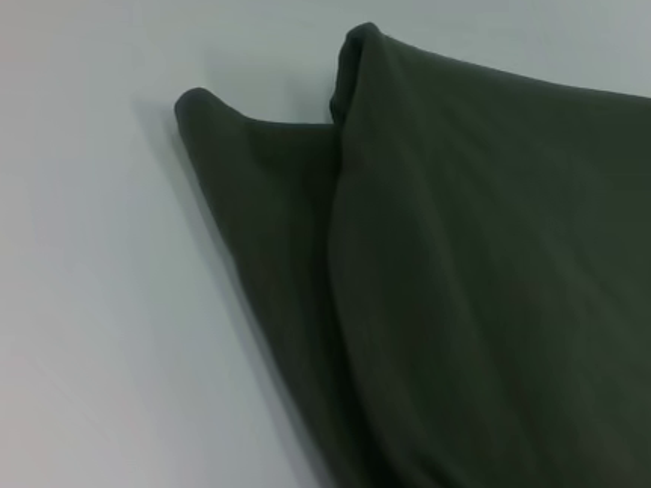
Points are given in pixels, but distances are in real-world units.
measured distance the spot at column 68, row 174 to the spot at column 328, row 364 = 92 millimetres
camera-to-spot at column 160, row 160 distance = 282 millimetres
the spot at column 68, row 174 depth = 262 millimetres
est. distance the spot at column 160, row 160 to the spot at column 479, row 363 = 113 millimetres
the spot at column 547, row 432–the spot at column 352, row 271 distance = 69 millimetres
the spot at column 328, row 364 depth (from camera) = 249 millimetres
